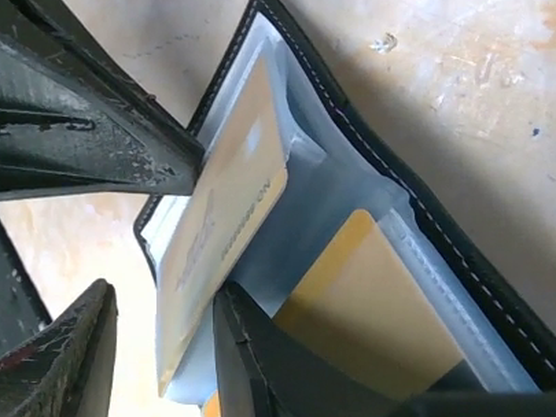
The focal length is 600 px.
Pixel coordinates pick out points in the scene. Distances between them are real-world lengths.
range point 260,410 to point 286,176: 54 mm
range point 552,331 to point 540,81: 48 mm
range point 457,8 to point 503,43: 13 mm
